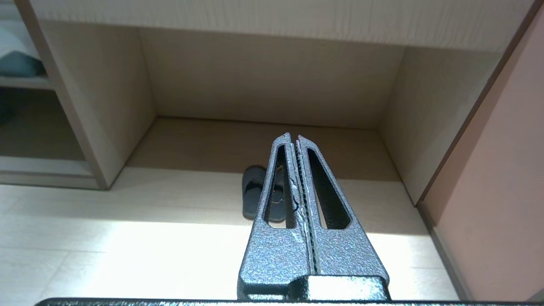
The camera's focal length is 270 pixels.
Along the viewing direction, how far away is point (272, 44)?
Point (272, 44) sits about 116.5 cm away.
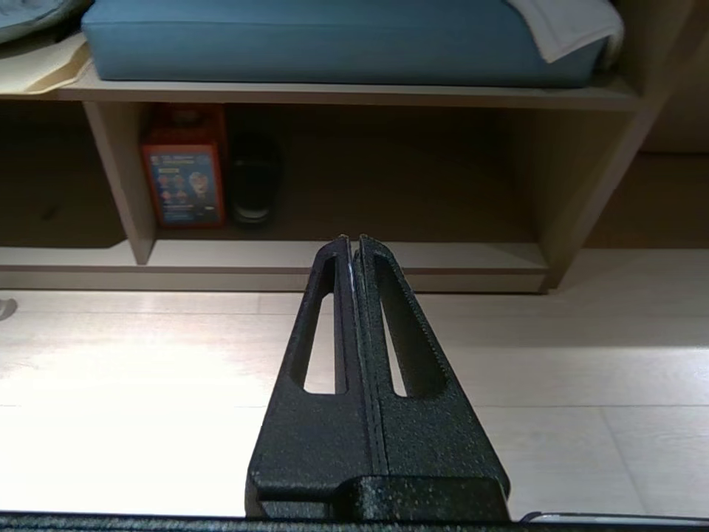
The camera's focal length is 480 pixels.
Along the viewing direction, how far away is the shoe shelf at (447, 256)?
The shoe shelf at (447, 256) sits about 96.8 cm away.
